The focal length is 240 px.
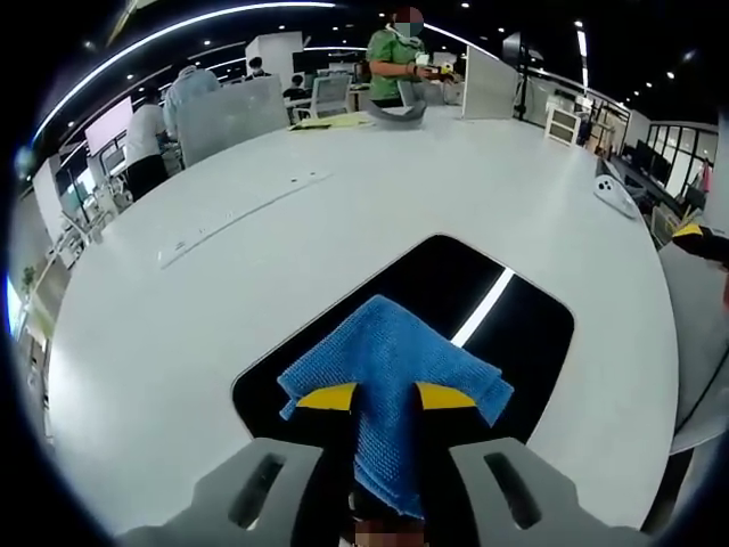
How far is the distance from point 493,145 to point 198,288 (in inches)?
27.61

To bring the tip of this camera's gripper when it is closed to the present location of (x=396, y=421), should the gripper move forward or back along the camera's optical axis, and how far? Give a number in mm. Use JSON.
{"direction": "back", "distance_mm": 19}

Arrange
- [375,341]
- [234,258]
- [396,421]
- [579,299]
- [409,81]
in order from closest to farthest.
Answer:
[396,421] < [375,341] < [579,299] < [234,258] < [409,81]

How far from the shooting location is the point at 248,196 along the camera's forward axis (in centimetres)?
32.2

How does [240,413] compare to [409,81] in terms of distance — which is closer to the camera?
[240,413]

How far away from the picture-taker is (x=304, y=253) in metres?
0.222

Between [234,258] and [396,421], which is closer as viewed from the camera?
[396,421]

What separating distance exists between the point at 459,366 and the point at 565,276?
0.172 metres

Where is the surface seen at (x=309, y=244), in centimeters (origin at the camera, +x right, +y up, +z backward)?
(-6.9, 3.4, -23.1)

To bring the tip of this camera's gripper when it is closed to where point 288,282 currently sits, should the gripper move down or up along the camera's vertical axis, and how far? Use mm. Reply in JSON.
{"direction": "up", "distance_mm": 48}

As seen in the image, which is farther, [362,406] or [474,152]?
[474,152]

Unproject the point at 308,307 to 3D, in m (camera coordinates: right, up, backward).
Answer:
(-0.054, -0.022, -0.179)

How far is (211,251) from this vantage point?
0.233m

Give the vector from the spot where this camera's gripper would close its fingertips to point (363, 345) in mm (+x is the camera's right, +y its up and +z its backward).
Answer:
(-6, 13, -8)

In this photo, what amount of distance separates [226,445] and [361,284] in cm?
15.7

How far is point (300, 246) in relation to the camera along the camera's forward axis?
0.229m

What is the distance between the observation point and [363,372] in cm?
12.3

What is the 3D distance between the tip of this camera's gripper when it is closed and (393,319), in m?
0.035

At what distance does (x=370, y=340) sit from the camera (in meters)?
0.135

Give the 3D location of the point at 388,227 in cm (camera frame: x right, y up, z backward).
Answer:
(1.1, 5.3, -24.7)

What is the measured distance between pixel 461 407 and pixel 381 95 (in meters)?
1.626

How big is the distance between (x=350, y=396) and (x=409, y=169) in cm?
35.6

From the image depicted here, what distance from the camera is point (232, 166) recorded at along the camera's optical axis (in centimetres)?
45.9

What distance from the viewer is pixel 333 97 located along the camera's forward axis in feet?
6.781

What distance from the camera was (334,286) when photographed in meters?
0.193

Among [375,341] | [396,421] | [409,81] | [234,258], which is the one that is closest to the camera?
[396,421]
